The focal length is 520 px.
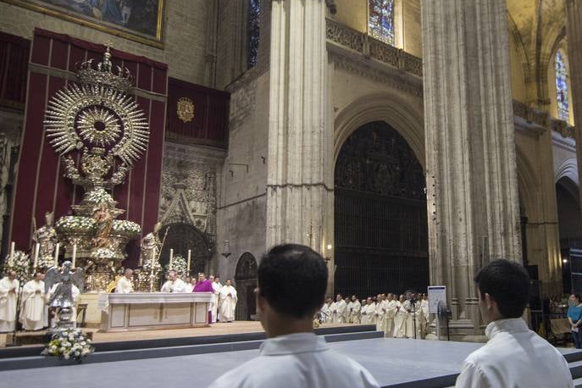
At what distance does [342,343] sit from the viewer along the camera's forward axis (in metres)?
9.37

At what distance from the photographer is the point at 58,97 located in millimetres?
15172

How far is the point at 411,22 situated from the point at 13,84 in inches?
499

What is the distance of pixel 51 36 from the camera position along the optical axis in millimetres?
15446

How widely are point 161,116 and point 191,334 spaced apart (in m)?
9.01

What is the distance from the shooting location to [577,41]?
43.6ft

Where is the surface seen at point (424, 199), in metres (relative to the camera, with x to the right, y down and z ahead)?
(4.81, 0.19, 18.10)

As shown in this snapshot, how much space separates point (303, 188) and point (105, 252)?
5063 millimetres

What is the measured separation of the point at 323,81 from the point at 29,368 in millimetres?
10454

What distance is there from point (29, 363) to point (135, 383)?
87.0 inches

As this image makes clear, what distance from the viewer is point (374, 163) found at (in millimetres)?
17428

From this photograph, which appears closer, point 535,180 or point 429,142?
point 429,142

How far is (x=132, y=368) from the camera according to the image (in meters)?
6.65

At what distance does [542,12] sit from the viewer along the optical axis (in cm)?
2163

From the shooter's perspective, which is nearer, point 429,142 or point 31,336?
point 31,336

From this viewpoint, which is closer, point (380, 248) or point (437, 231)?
point (437, 231)

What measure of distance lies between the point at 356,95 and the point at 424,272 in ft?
21.0

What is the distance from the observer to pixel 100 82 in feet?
51.5

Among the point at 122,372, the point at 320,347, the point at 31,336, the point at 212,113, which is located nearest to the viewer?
the point at 320,347

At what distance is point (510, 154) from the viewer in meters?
9.68

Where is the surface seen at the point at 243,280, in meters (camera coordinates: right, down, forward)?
(-1.29, 2.65, 16.39)

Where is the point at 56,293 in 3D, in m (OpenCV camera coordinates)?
(-3.07, 1.37, 7.90)

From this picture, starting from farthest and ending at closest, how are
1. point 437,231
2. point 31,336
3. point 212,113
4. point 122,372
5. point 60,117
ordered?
point 212,113, point 60,117, point 437,231, point 31,336, point 122,372
